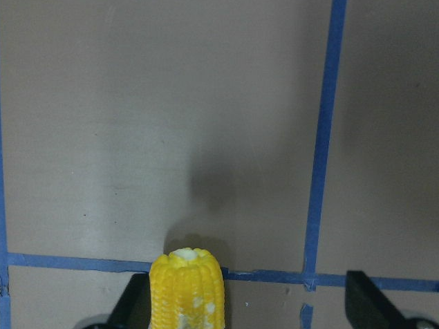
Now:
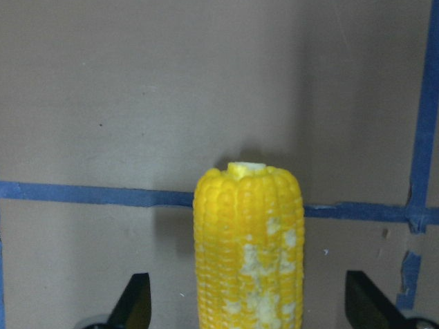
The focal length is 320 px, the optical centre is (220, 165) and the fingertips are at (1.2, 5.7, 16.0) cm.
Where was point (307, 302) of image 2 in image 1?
out of view
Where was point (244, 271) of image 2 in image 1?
out of view
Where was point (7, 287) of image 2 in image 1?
out of view
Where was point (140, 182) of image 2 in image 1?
[114, 255]
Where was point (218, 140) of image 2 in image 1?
[169, 227]
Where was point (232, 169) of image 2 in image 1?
[174, 258]
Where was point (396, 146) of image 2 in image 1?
[293, 232]
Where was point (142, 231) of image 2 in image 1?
[115, 289]
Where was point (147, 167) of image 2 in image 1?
[119, 245]
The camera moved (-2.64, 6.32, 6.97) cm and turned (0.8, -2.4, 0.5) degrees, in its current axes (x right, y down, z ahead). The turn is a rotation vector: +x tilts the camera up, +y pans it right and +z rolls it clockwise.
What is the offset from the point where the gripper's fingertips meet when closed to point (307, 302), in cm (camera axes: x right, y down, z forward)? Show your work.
In image 1: out of view, so can't triangulate
Depth by eye: about 18.2 cm
Right of the camera = (x - centre x) * depth / focal length = (307 - 220) * 18.2 / 320 = 4.9 cm
Down from the camera = (y - centre y) * depth / focal length = (302 - 165) * 18.2 / 320 = 7.8 cm
Offset = (right, down, depth) - fingertips = (4.9, 7.8, 18.2) - (1.2, 5.7, 16.0) = (3.7, 2.1, 2.2) cm
If I closed now, would that point be between the fingertips? no
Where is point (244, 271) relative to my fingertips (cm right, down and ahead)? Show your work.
In image 1: out of view, so can't triangulate
Depth by eye: about 13.0 cm
Right of the camera = (x - centre x) * depth / focal length = (244 - 220) * 13.0 / 320 = 1.0 cm
Down from the camera = (y - centre y) * depth / focal length = (271 - 165) * 13.0 / 320 = 4.3 cm
Offset = (right, down, depth) - fingertips = (1.0, 4.3, 13.0) - (1.2, 5.7, 16.0) = (-0.2, -1.4, -3.0) cm
If I closed now, would that point be between the fingertips? maybe
